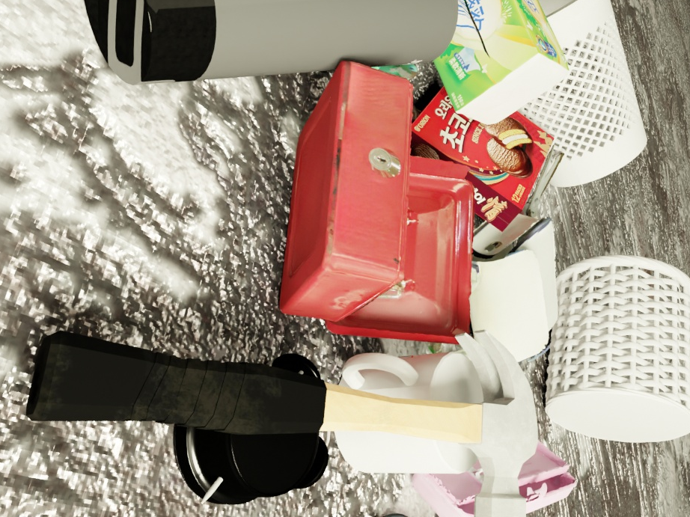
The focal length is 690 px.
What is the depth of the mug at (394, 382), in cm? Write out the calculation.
Edges: (341, 383), (480, 383)
Physical span ≈ 11.0 cm
Span in pixels = 480 − 341 = 139 px
Distance = focal length × physical span / span in pixels = 690 × 11.0 / 139 = 54.6 cm
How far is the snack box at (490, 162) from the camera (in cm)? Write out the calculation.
Edges: (415, 102), (532, 189)
Physical span ≈ 15.3 cm
Span in pixels = √((532 − 415)² + (189 − 102)²) = 146 px
Distance = focal length × physical span / span in pixels = 690 × 15.3 / 146 = 72.3 cm
